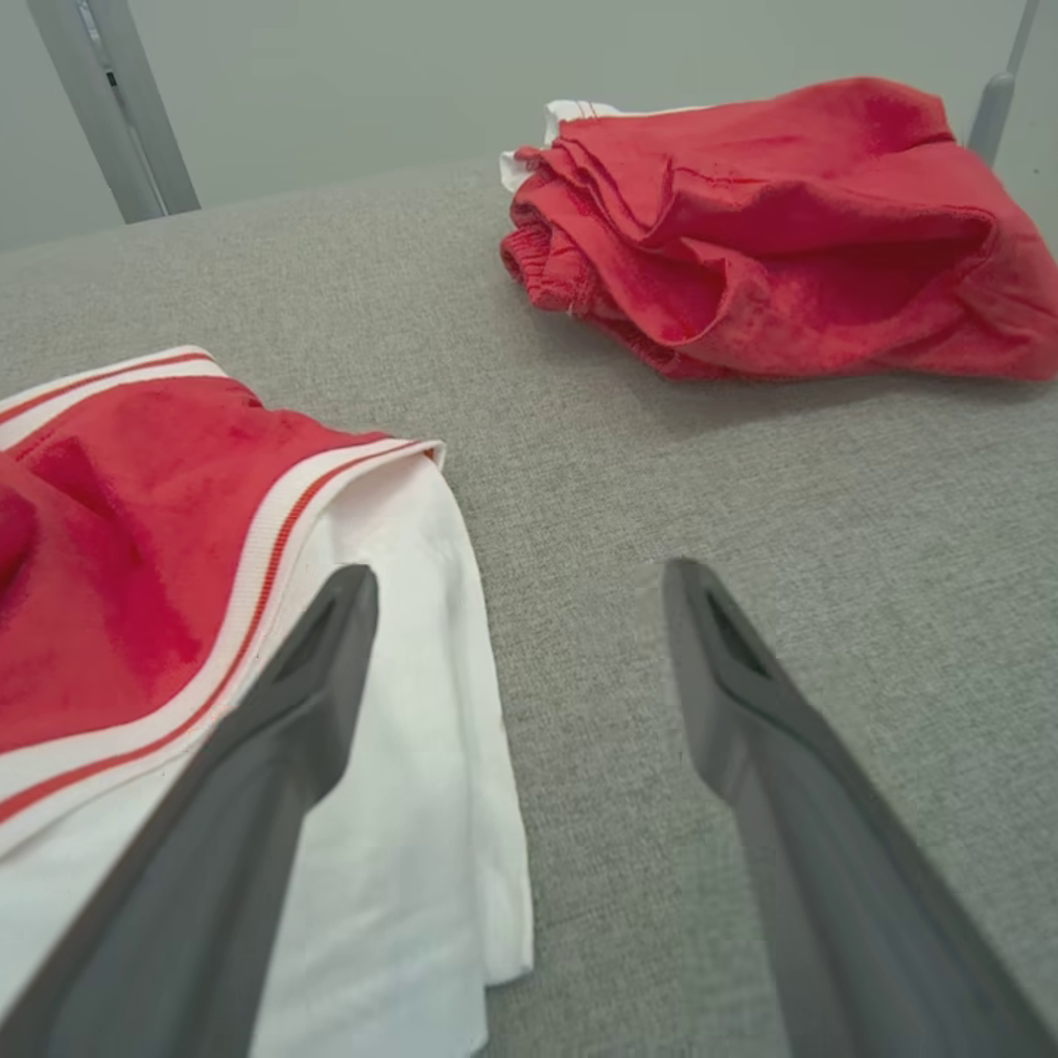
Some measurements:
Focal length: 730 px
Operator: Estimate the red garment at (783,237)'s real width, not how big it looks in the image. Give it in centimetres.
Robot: 15.8 centimetres wide.
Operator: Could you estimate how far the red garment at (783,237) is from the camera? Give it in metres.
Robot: That's 0.202 metres.
